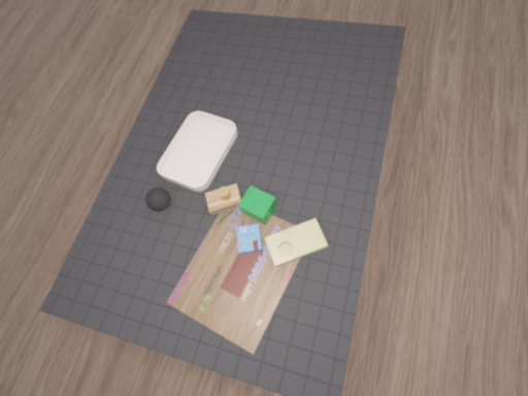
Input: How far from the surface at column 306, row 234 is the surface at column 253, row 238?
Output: 0.134 meters
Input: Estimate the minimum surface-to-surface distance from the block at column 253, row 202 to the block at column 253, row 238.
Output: 0.009 meters
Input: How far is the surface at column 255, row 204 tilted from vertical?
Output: 90 degrees
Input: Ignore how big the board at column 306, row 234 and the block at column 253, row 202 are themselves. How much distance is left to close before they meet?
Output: 0.036 meters
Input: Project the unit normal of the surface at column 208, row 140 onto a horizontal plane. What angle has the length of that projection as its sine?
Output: 0 degrees
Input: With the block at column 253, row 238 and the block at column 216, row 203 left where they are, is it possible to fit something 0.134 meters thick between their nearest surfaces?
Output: no
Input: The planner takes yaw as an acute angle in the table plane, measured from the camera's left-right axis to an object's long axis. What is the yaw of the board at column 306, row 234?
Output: 19 degrees
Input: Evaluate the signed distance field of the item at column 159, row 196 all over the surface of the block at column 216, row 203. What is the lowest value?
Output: 0.094 meters
